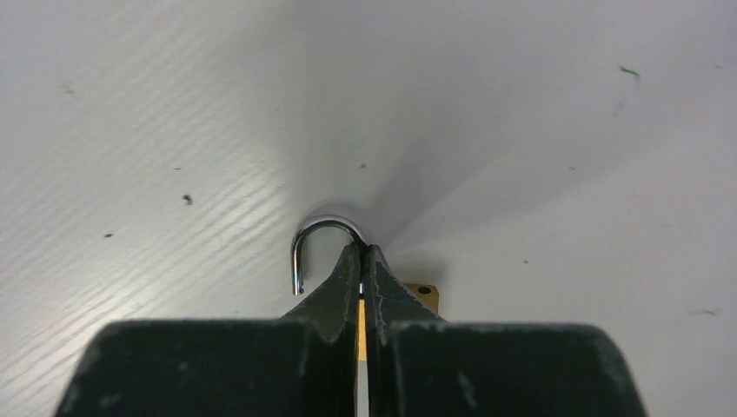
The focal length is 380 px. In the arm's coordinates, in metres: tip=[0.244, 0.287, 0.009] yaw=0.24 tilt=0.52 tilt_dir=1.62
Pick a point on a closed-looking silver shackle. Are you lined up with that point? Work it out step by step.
Closed-looking silver shackle: at (328, 221)
Spot straight below the gripper: (361, 248)
Gap right in the image ≈ -0.013 m
Gap up in the image ≈ 0.014 m
Image right, in the arm's axes = (cos(yaw), sin(yaw)) = (cos(0.24), sin(0.24)) = (0.971, 0.238)
Image up, in the arm's axes = (-sin(yaw), cos(yaw)) = (-0.238, 0.971)
Move = gap right · image right + gap up · image up = -0.013 · (0.971, 0.238) + 0.014 · (-0.238, 0.971) = (-0.016, 0.011) m
Goal = tip + move = (0.244, 0.287) + (-0.016, 0.011) = (0.228, 0.298) m
Length of the move = √((-0.016)² + 0.011²) = 0.019 m
Lined up (within 0.02 m)? 0.019 < 0.02, so yes
